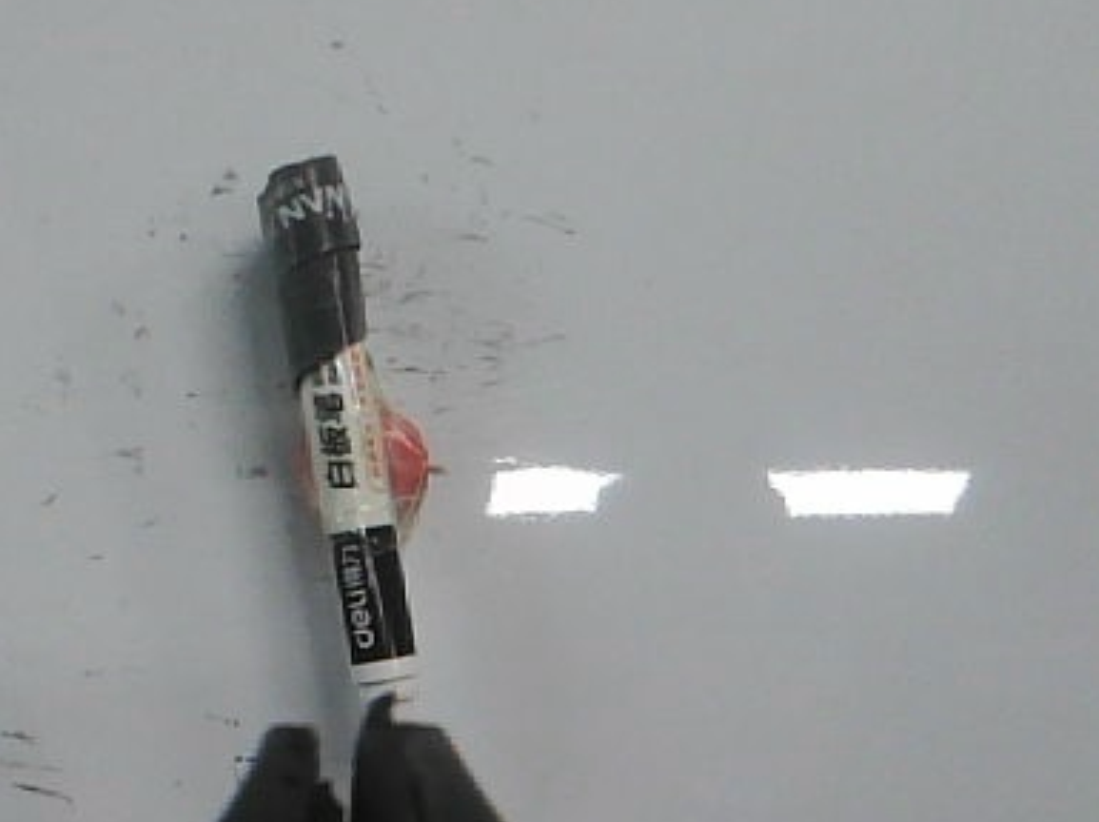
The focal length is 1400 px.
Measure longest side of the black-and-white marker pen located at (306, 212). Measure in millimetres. 113 millimetres
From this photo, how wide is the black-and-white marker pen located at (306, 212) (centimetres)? 1.6 centimetres
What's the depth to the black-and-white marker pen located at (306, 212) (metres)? 0.295 metres
